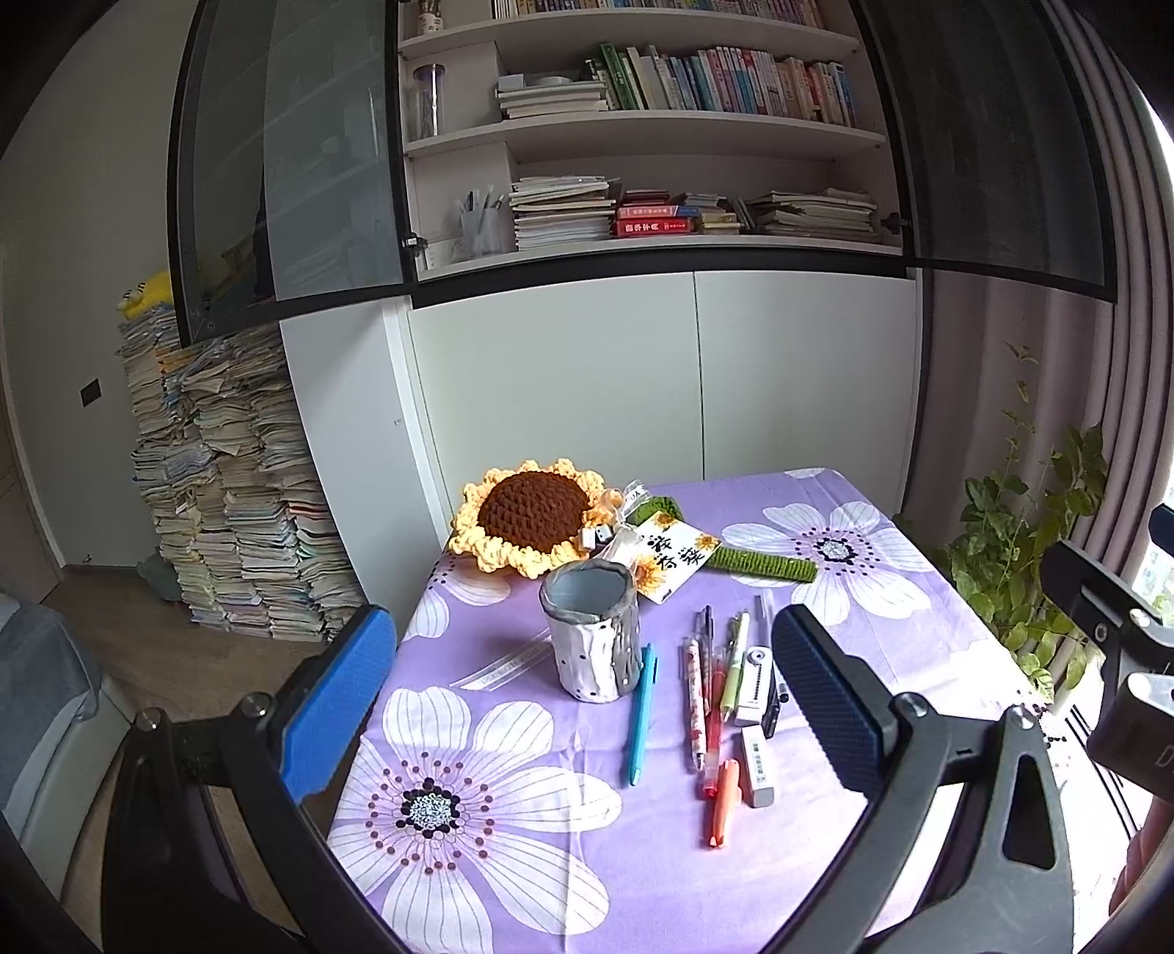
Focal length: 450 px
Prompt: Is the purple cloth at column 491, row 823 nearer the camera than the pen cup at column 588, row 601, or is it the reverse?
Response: The purple cloth

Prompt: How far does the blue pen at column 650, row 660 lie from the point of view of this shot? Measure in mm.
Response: 359 mm

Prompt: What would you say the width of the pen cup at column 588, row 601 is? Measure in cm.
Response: 6.3 cm

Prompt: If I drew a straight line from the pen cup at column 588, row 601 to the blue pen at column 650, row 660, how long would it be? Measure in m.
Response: 0.082 m

